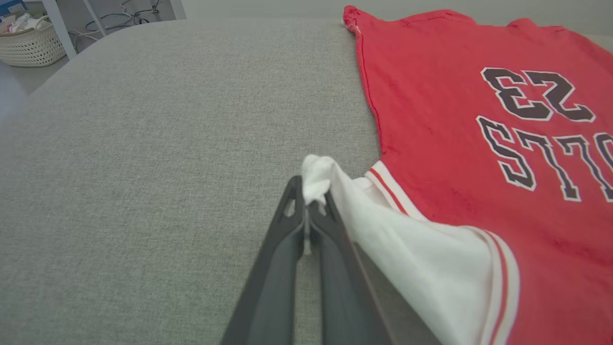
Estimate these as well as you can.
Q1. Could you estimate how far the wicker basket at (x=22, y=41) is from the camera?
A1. Roughly 853mm.

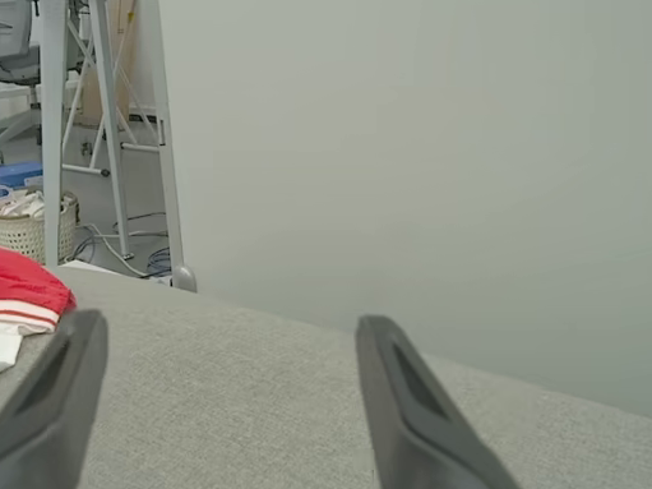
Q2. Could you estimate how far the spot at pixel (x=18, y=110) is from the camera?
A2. Roughly 3122mm.

